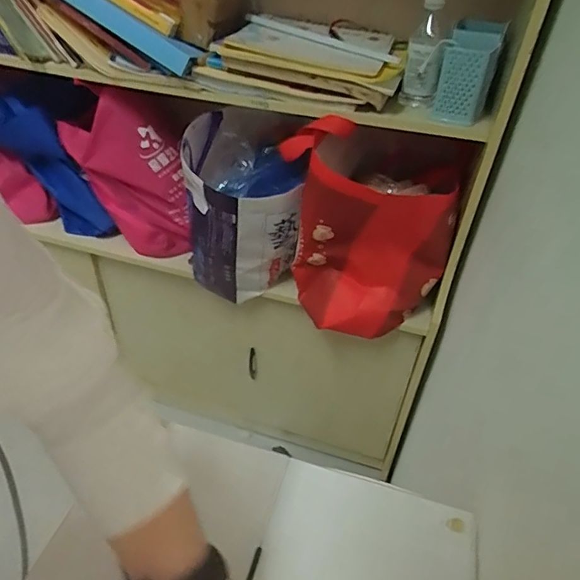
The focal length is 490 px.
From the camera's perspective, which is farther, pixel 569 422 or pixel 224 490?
pixel 569 422

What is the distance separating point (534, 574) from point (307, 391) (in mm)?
577

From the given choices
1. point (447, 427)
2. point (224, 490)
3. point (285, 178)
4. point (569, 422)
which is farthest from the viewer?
point (285, 178)

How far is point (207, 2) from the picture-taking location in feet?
2.800

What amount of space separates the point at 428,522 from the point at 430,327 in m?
0.530

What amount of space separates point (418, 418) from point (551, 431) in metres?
0.222

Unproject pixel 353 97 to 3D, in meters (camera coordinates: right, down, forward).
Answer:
(0.108, -0.325, 0.817)

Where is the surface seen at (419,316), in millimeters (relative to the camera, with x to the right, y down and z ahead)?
(262, 53, 979)

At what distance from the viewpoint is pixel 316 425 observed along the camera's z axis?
122.2cm

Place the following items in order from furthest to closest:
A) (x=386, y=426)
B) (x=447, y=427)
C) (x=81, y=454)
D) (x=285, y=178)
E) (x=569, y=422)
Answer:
(x=386, y=426)
(x=285, y=178)
(x=447, y=427)
(x=569, y=422)
(x=81, y=454)

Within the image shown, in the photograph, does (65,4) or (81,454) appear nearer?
(81,454)

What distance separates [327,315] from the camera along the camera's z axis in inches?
37.89

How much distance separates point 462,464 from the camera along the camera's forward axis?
900mm

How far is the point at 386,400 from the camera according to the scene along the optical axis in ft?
3.686

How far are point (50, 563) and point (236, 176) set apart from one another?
0.735 m

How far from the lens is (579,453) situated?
2.613 feet

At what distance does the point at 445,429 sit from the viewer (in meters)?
0.898

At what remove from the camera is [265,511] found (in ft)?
1.649

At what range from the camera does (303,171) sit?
97.4cm

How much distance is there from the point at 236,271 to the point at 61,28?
53.8 cm

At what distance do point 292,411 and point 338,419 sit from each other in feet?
0.397

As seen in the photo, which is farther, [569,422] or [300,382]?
[300,382]

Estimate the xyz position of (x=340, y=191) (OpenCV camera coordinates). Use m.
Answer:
(0.081, -0.159, 0.782)
